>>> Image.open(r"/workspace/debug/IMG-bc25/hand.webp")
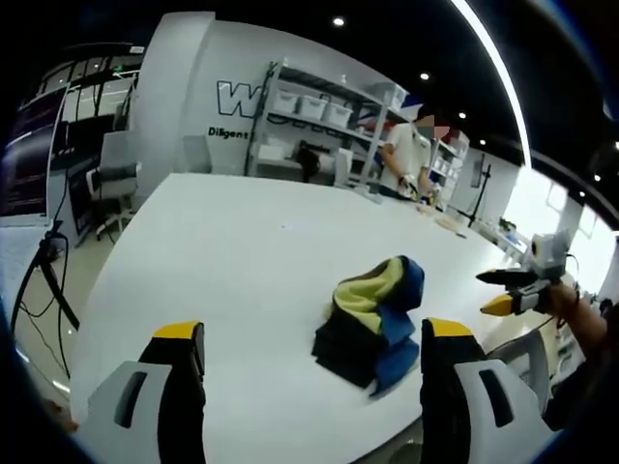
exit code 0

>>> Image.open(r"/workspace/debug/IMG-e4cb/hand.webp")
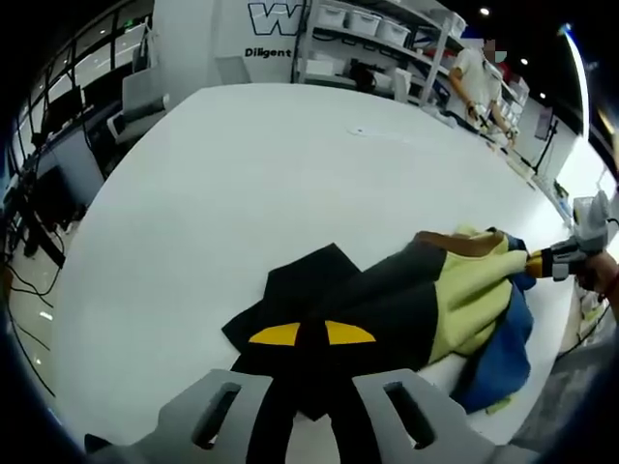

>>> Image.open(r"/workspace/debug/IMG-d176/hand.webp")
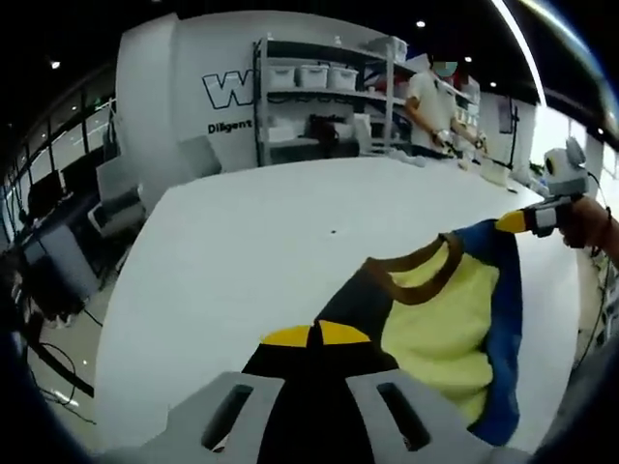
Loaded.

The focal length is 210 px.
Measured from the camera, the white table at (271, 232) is 41.9 centimeters away.
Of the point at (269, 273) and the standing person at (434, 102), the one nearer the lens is the point at (269, 273).
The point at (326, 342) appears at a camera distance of 8.2 centimeters.
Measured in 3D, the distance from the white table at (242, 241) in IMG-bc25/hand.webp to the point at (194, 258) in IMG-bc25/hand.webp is 13.7 centimeters.
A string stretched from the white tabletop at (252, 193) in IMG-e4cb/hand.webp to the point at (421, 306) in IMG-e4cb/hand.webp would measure 19.2 centimeters.
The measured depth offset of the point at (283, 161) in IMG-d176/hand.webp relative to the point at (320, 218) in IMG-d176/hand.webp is 186.4 centimeters.
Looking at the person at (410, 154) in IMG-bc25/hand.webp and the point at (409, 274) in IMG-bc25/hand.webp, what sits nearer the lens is the point at (409, 274) in IMG-bc25/hand.webp.
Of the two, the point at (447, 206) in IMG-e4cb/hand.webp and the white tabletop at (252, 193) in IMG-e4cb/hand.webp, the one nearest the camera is the white tabletop at (252, 193) in IMG-e4cb/hand.webp.
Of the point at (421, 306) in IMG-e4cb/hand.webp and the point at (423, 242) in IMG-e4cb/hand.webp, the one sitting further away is the point at (423, 242) in IMG-e4cb/hand.webp.
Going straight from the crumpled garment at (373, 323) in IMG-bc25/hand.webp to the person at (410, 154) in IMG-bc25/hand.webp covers 159.8 centimeters.
